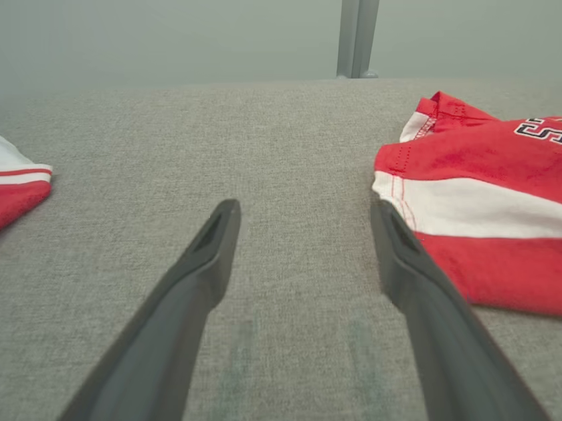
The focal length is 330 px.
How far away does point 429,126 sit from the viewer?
0.715ft

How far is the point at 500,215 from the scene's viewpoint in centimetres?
15.3

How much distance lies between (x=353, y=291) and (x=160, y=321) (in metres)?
0.11

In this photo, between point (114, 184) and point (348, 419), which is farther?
point (114, 184)

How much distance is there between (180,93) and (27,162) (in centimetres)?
15.4

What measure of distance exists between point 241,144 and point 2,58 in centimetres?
63.0

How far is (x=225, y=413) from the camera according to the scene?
0.414ft

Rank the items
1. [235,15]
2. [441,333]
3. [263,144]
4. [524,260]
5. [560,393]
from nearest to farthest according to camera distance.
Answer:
[441,333] < [560,393] < [524,260] < [263,144] < [235,15]

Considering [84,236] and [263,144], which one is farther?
[263,144]

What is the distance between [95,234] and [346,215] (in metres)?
0.14

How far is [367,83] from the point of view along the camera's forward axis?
1.119ft

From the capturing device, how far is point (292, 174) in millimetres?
216

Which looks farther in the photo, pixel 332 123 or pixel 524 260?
pixel 332 123

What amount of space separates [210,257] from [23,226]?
0.17m

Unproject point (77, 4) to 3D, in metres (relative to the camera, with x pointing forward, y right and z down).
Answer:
(0.530, -0.341, -0.347)

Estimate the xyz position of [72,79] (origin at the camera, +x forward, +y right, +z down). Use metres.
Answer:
(0.617, -0.397, -0.252)

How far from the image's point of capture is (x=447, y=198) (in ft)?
0.54

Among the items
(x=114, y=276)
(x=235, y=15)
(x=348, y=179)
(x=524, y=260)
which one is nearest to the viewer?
(x=524, y=260)

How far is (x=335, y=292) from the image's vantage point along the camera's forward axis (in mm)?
156

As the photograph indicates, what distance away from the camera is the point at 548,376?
0.13 metres

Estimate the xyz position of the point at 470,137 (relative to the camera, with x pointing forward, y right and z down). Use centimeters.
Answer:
(17.7, 10.8, -4.2)

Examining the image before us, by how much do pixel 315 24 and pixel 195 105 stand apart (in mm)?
400

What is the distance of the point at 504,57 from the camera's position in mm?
642
